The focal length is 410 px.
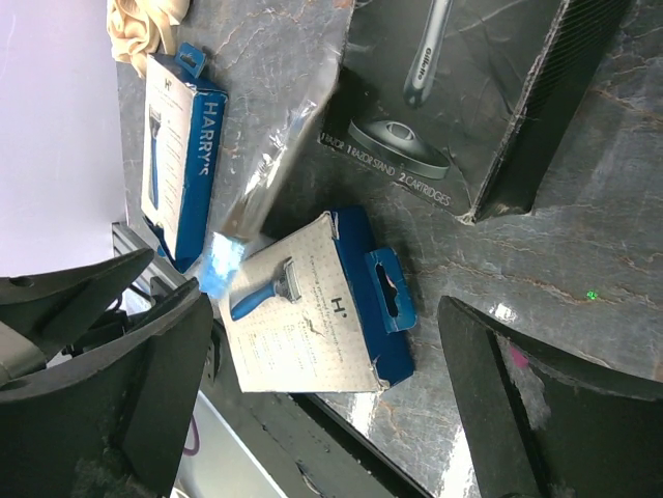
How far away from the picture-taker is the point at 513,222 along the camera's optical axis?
0.200 meters

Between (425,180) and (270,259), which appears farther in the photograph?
(270,259)

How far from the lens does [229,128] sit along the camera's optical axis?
1.253ft

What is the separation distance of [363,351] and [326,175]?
12.7 cm

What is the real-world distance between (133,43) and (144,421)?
0.496 m

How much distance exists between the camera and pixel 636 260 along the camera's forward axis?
0.540 ft

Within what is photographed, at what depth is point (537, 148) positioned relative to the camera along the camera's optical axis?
15.8 cm

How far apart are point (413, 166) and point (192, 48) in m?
0.315

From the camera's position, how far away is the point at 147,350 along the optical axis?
0.099m

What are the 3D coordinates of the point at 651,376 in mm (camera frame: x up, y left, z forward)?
(-53, -134, 168)

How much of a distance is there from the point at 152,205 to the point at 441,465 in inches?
16.14

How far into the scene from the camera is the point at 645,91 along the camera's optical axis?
0.154 meters

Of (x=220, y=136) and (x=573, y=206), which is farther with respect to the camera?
(x=220, y=136)

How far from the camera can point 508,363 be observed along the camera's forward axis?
3.66 inches

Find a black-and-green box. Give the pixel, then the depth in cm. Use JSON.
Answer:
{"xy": [456, 92], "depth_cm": 15.8}

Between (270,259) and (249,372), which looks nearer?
(270,259)

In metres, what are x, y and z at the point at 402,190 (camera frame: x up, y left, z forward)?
(0.036, -0.044, 0.246)

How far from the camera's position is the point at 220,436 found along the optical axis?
51.2 centimetres
